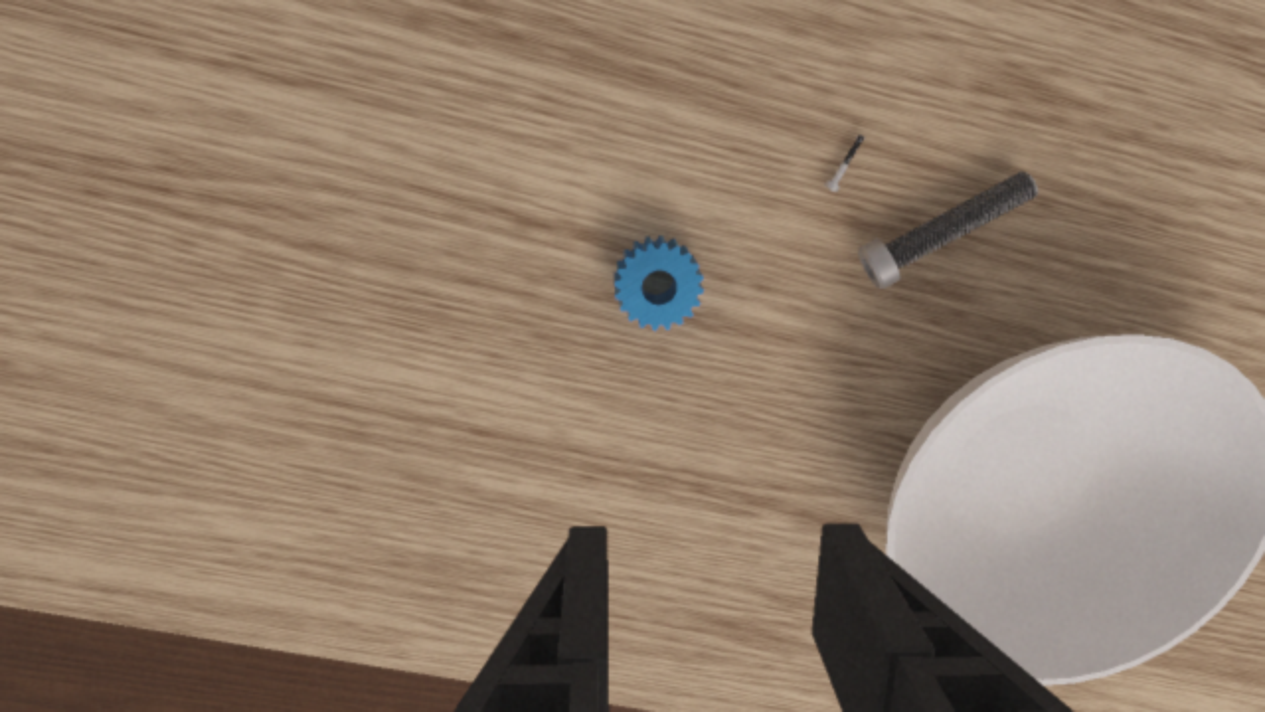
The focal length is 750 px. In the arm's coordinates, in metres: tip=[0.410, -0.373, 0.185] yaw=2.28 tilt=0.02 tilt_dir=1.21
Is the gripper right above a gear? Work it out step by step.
Gear: pixel (663, 301)
Where the gripper would land: (640, 275)
Error right in the image ≈ 0.008 m
Error up in the image ≈ -0.007 m
Image right, in the arm's axes = (cos(yaw), sin(yaw)) = (cos(2.28), sin(2.28)) = (-0.651, 0.759)
Image up, in the arm's axes = (-sin(yaw), cos(yaw)) = (-0.759, -0.651)
Move = error right * image right + error up * image up = 0.008 * (-0.651, 0.759) + (-0.007) * (-0.759, -0.651) = (0.000, 0.011) m
Target = tip + move = (0.410, -0.373) + (0.000, 0.011) = (0.410, -0.362) m
Length of the move = sqrt(0.000^2 + 0.011^2) = 0.011 m
Lined up (within 0.02 m)? 0.011 < 0.02, so yes
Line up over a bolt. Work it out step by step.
Bolt: pixel (844, 165)
Where the gripper would land: (640, 275)
Error right in the image ≈ 0.077 m
Error up in the image ≈ 0.043 m
Image right, in the arm's axes = (cos(yaw), sin(yaw)) = (cos(2.28), sin(2.28)) = (-0.651, 0.759)
Image up, in the arm's axes = (-sin(yaw), cos(yaw)) = (-0.759, -0.651)
Move = error right * image right + error up * image up = 0.077 * (-0.651, 0.759) + 0.043 * (-0.759, -0.651) = (-0.083, 0.030) m
Target = tip + move = (0.410, -0.373) + (-0.083, 0.030) = (0.327, -0.343) m
Length of the move = sqrt((-0.083)^2 + 0.030^2) = 0.088 m
Lined up to begin with (within 0.02 m)? 0.088 >= 0.02, so no
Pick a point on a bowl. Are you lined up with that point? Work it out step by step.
Bowl: pixel (1088, 501)
Where the gripper would land: (640, 275)
Error right in the image ≈ 0.202 m
Error up in the image ≈ -0.104 m
Image right, in the arm's axes = (cos(yaw), sin(yaw)) = (cos(2.28), sin(2.28)) = (-0.651, 0.759)
Image up, in the arm's axes = (-sin(yaw), cos(yaw)) = (-0.759, -0.651)
Move = error right * image right + error up * image up = 0.202 * (-0.651, 0.759) + (-0.104) * (-0.759, -0.651) = (-0.053, 0.221) m
Target = tip + move = (0.410, -0.373) + (-0.053, 0.221) = (0.357, -0.152) m
Length of the move = sqrt((-0.053)^2 + 0.221^2) = 0.227 m
Lined up (within 0.02 m)? 0.227 >= 0.02, so no
